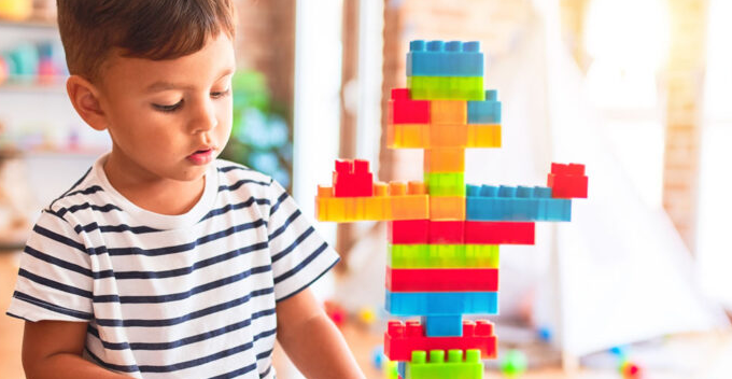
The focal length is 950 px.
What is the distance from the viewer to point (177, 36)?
788 millimetres

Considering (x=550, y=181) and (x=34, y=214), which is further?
(x=34, y=214)

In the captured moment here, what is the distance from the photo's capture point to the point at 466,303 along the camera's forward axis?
67 cm

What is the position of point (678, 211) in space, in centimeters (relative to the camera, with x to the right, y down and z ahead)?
(145, 10, 438)

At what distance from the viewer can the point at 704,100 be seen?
425cm

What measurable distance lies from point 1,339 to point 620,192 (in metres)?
2.39

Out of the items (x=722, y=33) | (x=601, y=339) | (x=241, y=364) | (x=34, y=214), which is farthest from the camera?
(x=34, y=214)

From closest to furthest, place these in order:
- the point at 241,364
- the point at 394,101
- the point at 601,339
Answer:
the point at 394,101
the point at 241,364
the point at 601,339

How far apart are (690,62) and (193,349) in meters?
3.88

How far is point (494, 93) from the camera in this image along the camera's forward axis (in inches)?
27.1

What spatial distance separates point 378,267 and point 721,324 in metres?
1.31

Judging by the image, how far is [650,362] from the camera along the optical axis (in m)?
3.40

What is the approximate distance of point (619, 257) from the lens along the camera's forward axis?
3.43 metres

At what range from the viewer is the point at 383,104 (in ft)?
17.5

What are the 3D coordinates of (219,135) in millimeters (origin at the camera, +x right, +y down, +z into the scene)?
(-126, -47, 821)

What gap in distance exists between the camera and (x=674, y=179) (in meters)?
4.42

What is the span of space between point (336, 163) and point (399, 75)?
4502 millimetres

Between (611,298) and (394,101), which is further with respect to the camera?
(611,298)

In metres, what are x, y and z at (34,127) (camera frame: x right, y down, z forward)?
(-2.28, -0.43, 6.62)

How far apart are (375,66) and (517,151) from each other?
7.67 ft

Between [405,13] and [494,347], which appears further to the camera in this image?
[405,13]

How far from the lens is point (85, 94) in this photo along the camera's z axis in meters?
0.86

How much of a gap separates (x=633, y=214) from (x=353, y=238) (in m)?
2.57
